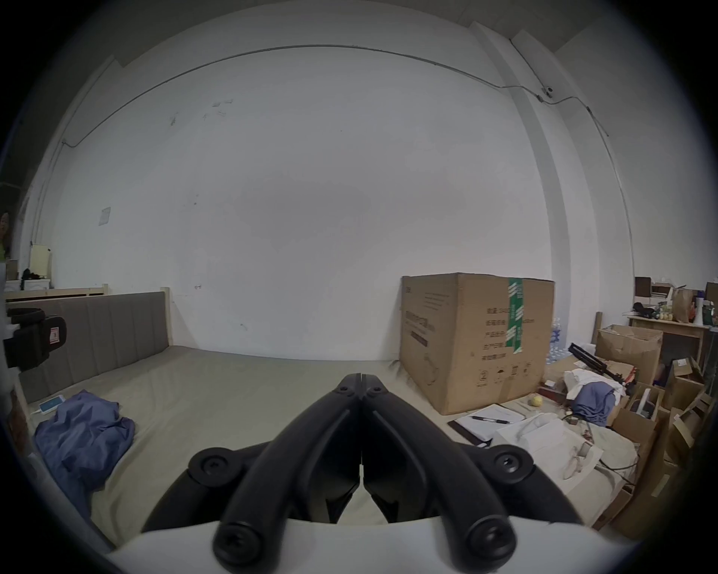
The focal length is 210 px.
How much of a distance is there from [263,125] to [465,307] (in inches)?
64.25

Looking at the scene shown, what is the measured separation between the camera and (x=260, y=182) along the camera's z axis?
111.9 centimetres

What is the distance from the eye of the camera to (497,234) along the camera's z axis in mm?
1314

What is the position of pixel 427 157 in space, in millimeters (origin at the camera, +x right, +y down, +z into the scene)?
(474, -888, 1235)

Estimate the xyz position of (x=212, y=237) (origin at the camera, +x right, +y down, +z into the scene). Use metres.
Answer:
(-0.900, -0.307, 1.094)

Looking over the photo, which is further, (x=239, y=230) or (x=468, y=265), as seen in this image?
(x=468, y=265)

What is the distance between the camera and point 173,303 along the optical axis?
1065mm

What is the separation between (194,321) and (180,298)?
18.4cm

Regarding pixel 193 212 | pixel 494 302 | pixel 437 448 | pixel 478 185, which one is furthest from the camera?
pixel 478 185

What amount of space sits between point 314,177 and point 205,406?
4.161ft

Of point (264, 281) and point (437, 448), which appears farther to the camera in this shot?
point (264, 281)

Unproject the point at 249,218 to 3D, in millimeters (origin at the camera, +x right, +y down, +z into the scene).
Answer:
(-649, -412, 1119)

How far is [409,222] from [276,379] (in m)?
1.118

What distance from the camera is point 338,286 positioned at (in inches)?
46.86

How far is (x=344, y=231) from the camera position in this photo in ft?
3.891

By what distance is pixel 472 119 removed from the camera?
128.3 cm

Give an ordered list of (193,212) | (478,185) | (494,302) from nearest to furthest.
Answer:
1. (494,302)
2. (193,212)
3. (478,185)

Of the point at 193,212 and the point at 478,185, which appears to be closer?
the point at 193,212

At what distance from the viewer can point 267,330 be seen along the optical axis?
1.147 meters

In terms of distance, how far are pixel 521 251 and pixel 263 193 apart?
1.908 metres

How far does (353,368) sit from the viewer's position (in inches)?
41.81

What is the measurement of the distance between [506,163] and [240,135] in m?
2.105

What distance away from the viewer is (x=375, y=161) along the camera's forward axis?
1195 mm
